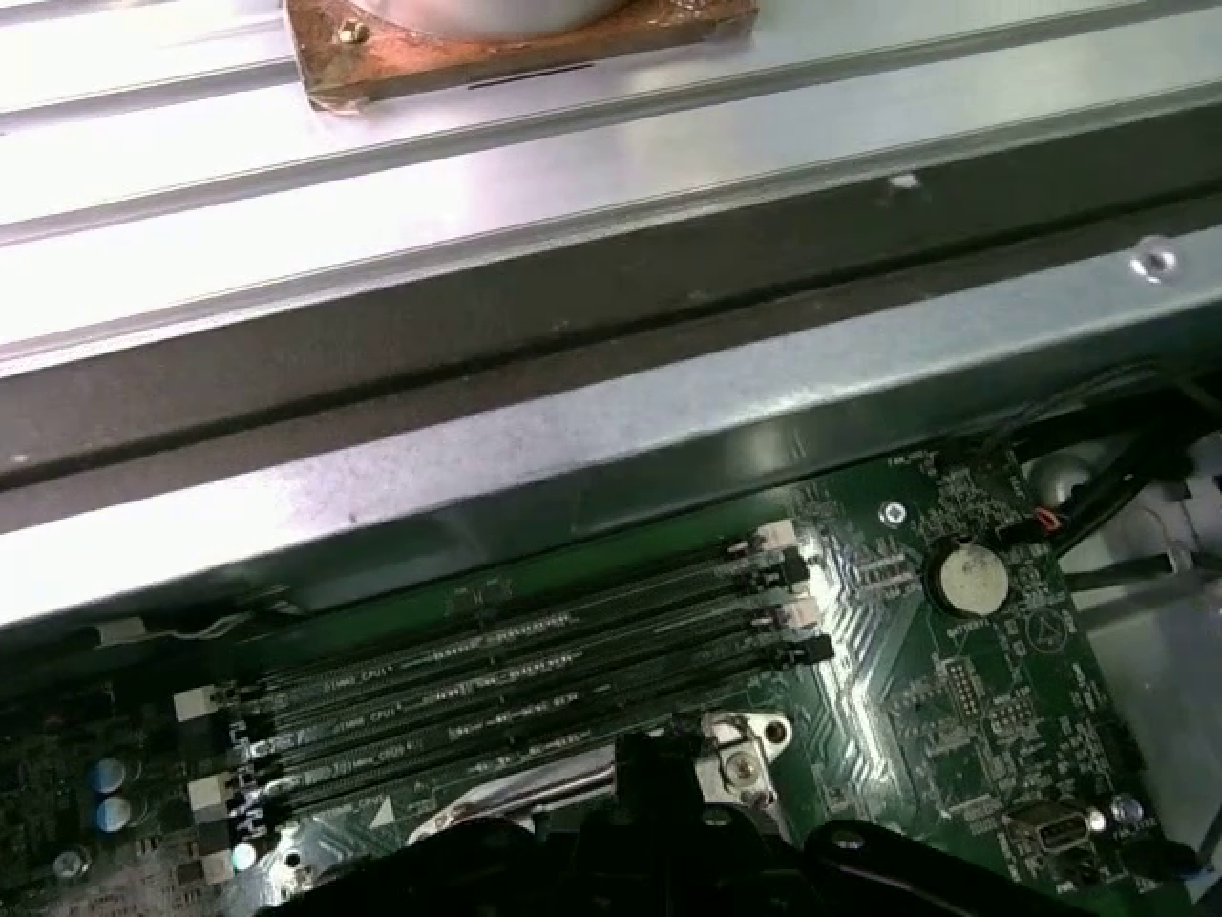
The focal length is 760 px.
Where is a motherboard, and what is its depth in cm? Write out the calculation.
Pixel: (875, 602)
Edge pixels: (94, 683), (1102, 683)
Apparent size = 1102 - 94 = 1008 px
Physical size: about 27.3 cm
Depth = focal length * physical size / apparent size = 760 * 27.3 / 1008 = 20.6 cm
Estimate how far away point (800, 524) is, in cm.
21.5
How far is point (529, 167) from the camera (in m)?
0.253
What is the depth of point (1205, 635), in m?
0.233
